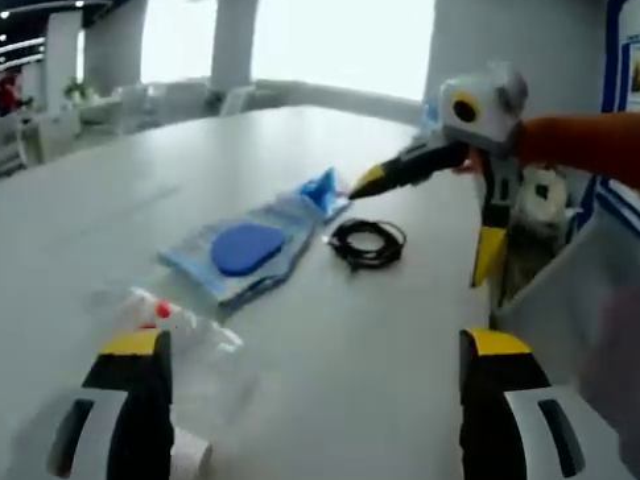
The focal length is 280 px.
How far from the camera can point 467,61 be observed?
5.475 feet

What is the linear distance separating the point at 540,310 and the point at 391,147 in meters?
0.882

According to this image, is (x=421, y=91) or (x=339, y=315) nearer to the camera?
(x=339, y=315)

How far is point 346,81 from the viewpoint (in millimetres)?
2183

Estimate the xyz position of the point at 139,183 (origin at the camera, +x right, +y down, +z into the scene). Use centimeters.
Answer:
(-38.6, -11.2, 50.0)

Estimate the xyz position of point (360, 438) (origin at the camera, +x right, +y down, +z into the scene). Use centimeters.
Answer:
(3.2, 15.6, 17.7)

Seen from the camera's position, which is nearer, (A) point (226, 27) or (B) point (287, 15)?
(B) point (287, 15)

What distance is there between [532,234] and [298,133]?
1486 millimetres

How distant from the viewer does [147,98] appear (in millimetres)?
2059

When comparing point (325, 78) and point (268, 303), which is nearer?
point (268, 303)

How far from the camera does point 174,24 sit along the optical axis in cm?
252.8

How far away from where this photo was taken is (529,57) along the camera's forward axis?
1.406 m

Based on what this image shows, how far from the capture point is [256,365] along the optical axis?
0.227 metres

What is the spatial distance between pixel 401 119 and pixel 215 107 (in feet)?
5.630

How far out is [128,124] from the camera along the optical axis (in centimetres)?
195.6

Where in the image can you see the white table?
[37, 263]

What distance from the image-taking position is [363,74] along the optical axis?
2090 mm

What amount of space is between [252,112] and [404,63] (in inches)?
55.19

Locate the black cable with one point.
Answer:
[367,244]
